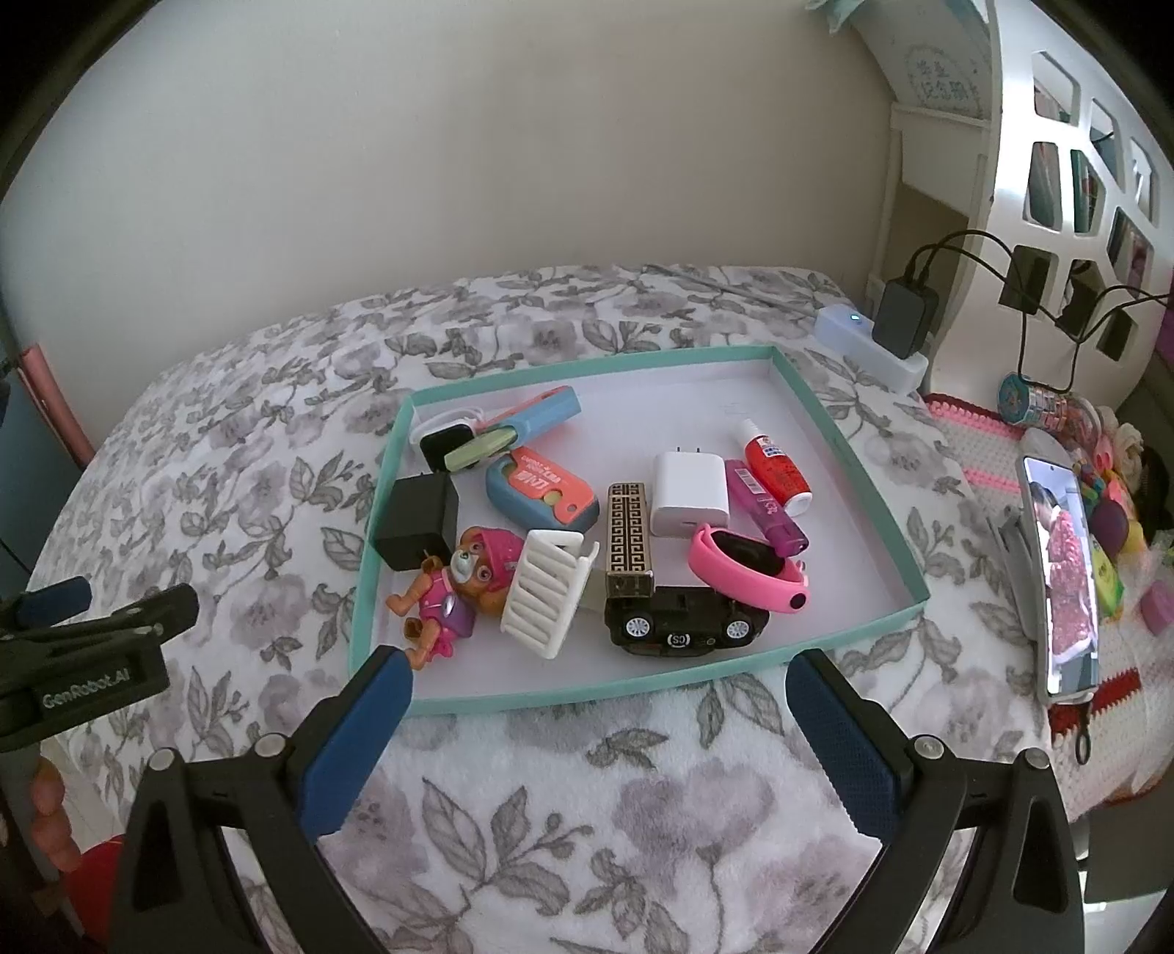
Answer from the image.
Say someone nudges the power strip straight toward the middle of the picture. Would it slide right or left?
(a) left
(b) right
(a) left
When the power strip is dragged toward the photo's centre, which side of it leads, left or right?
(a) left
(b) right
(a) left
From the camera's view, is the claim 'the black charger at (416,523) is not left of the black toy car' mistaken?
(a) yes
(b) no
(a) yes
